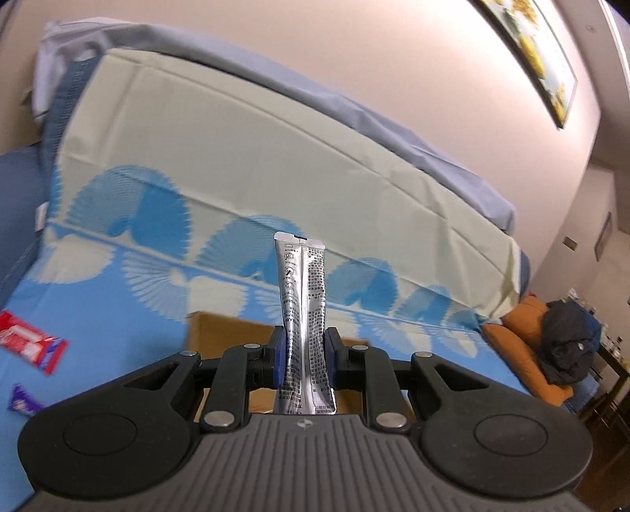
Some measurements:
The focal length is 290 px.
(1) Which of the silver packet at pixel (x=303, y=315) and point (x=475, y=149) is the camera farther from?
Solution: point (x=475, y=149)
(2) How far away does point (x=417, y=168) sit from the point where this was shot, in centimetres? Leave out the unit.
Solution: 74.6
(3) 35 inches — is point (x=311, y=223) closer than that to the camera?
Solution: Yes.
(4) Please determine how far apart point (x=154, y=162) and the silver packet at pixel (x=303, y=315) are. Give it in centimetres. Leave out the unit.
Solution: 48.6
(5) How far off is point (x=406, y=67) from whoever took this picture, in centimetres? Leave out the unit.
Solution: 69.3
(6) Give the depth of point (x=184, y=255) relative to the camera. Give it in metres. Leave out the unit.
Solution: 0.563
